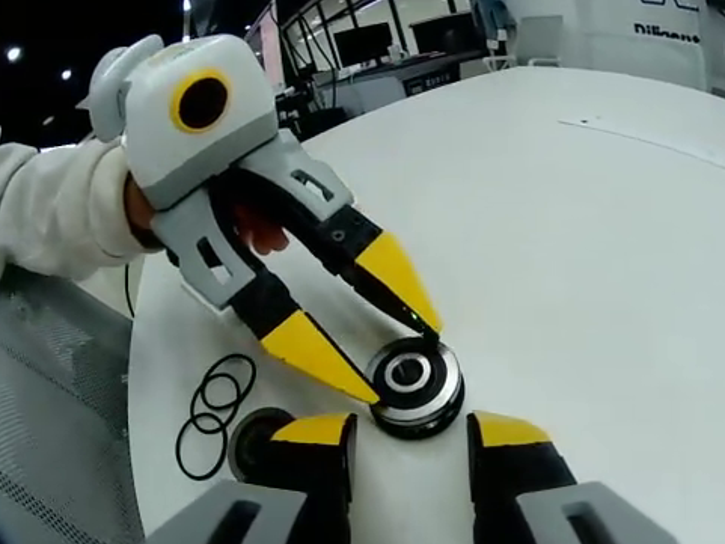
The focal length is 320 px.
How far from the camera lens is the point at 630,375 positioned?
9.8 centimetres

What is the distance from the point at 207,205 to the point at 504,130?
1.211 ft

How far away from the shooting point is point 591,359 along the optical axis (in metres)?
0.113

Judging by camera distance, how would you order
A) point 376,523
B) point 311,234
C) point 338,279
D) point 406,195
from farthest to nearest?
point 406,195, point 338,279, point 311,234, point 376,523

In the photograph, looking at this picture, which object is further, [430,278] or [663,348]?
[430,278]

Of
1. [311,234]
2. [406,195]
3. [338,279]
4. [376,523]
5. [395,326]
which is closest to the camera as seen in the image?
[376,523]

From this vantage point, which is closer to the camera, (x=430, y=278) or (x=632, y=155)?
(x=430, y=278)

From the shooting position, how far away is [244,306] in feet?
0.402

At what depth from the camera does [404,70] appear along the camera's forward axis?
1787 millimetres

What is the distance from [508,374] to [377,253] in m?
0.080

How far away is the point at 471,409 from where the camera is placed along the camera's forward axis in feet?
0.399

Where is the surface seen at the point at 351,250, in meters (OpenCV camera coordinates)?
(-0.004, -0.009, 0.134)

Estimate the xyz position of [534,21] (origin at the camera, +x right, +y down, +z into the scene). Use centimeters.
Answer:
(108.2, -168.7, 140.4)

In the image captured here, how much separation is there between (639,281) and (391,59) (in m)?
2.666

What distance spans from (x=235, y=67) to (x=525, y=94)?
0.591m

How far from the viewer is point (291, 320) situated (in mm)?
121

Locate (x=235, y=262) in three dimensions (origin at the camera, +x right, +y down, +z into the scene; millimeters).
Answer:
(-54, -4, 129)

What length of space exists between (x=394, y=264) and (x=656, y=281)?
15.1 centimetres

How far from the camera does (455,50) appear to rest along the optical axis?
1940 millimetres

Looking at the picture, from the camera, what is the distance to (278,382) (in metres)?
0.170

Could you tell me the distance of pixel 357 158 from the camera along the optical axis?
421 mm

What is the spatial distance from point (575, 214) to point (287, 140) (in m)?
0.198

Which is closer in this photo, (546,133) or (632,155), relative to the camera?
(632,155)
